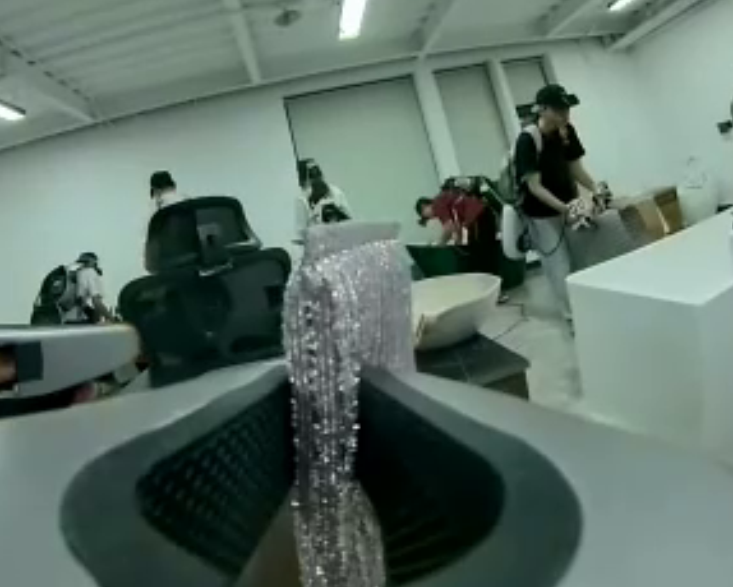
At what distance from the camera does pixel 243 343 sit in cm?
117.7

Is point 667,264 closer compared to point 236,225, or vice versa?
point 236,225

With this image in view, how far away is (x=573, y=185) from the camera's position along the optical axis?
2196 millimetres

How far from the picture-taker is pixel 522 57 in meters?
4.04

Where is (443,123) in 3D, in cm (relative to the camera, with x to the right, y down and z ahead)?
(90.4, -188.3, 403.2)

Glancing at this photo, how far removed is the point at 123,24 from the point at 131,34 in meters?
0.17

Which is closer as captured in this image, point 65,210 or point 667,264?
point 667,264

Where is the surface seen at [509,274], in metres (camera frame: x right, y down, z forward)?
(1.409, -0.150, 3.763)

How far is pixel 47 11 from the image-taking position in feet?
5.30

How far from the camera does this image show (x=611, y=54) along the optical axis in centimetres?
409.2

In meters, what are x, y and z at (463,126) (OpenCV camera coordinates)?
(1.170, -1.896, 4.132)

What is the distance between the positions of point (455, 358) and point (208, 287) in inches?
27.62

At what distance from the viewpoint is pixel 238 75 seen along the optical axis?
3.42m

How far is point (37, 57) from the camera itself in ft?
6.83

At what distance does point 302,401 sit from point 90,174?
465.4 cm

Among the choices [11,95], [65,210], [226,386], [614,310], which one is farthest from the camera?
[65,210]

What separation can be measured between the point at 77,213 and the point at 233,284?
371.7 cm

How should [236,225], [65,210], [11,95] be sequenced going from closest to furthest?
[236,225]
[11,95]
[65,210]

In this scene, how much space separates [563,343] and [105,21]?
3933 mm

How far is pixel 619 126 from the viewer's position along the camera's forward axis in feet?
13.88

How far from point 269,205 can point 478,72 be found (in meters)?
2.99

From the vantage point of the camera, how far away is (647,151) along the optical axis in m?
4.32

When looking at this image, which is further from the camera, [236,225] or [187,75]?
[187,75]
